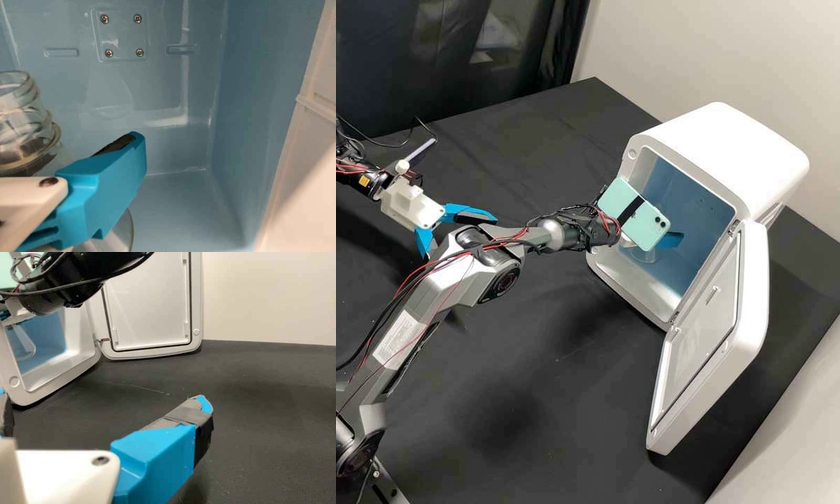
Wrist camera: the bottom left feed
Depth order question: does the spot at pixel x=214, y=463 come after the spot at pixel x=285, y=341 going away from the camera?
no
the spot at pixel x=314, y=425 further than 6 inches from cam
yes
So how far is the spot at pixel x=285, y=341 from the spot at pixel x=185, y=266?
13.5 inches
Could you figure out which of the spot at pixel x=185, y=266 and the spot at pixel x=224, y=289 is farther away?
the spot at pixel x=224, y=289
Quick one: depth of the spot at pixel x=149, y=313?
22.2 inches
